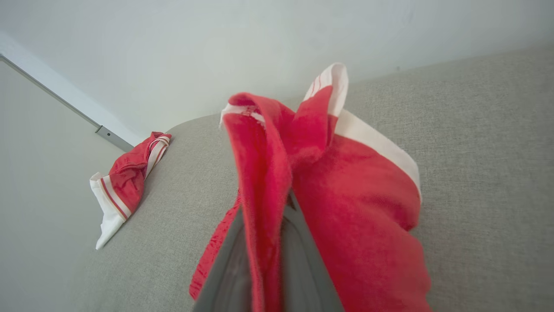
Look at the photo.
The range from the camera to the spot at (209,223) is 24.2 centimetres.
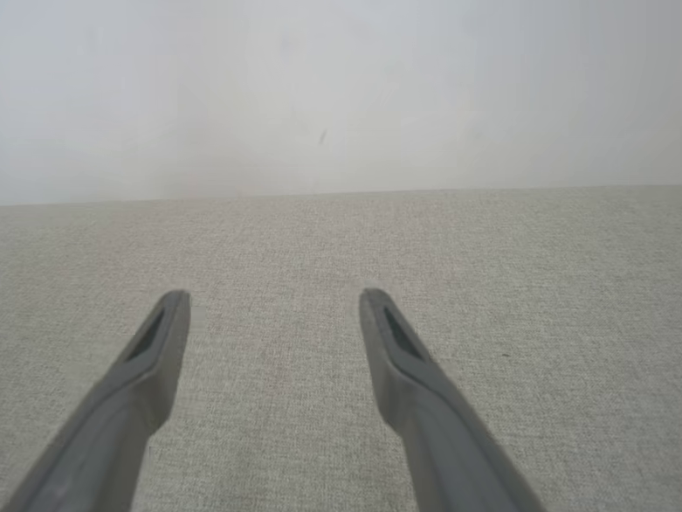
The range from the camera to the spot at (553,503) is 14.8 centimetres.
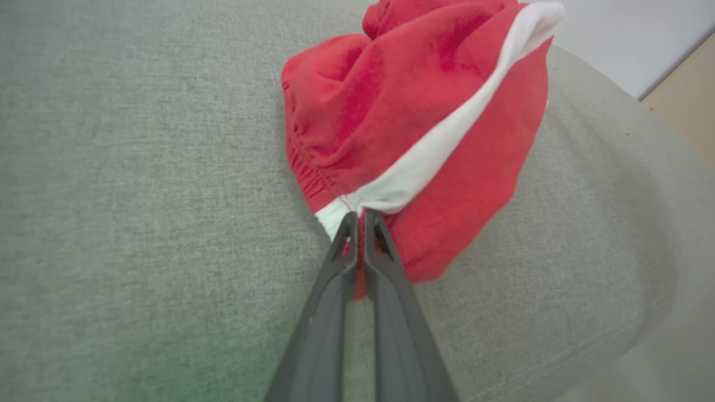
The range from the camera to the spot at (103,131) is 10.2 centimetres.
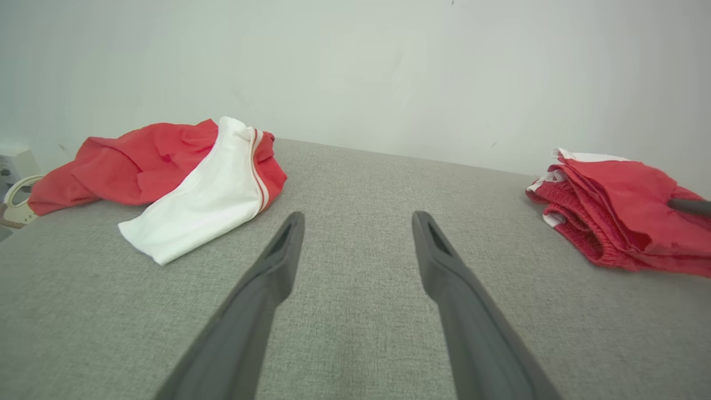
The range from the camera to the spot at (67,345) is 14.2 centimetres.
